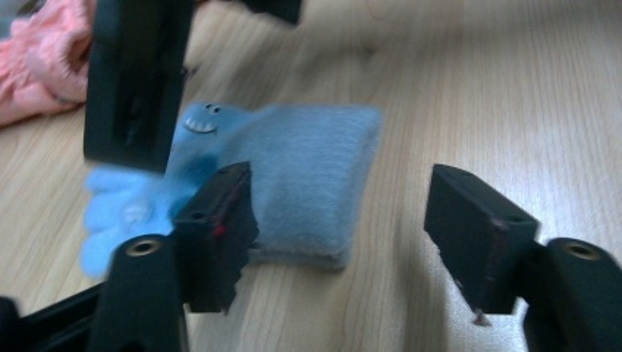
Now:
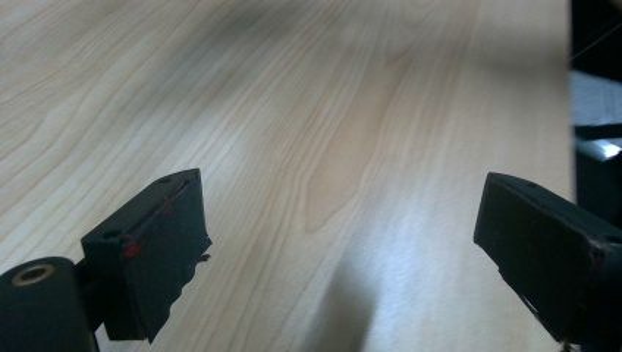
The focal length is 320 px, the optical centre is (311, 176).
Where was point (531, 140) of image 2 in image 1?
[609, 145]
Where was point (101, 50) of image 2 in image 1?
[48, 241]
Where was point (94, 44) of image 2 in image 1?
[42, 236]
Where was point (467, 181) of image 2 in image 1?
hidden
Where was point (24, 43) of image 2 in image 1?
out of view
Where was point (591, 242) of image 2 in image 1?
on the gripper
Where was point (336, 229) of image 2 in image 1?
out of view
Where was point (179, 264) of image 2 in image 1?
on the gripper
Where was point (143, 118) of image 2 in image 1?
hidden
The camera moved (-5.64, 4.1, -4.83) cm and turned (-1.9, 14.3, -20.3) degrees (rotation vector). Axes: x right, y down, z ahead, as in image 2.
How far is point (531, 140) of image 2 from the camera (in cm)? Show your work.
Same point in image 1: (609, 145)
Lens distortion: small
Without the rotation = (609, 145) rotated by (1.9, -14.3, 20.3) degrees = (482, 216)
Shift in y = 216 − 140 = 76 px
Pixels from centre = 216 − 176 = 40 px
Depth = (focal length × move down − pixels from centre × move ahead) ÷ shift = (320 × 4.1 − 40 × (-4.83)) ÷ 76 = (1312 − (-193.2)) ÷ 76 = 1505.2 ÷ 76 = 19.8 cm
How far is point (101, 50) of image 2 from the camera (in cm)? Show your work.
Same point in image 1: (48, 241)
Lens distortion: small
Without the rotation = (48, 241) rotated by (1.9, -14.3, 20.3) degrees = (-130, 107)
Shift in x = -130 − 101 = -231 px
Pixels from centre = -130 − 311 = -441 px
Depth = (focal length × move right − pixels from centre × move ahead) ÷ shift = (320 × (-5.64) − (-441) × (-4.83)) ÷ (-231) = (-1804.8 − 2130.03) ÷ (-231) = -3934.83 ÷ (-231) = 17.0 cm
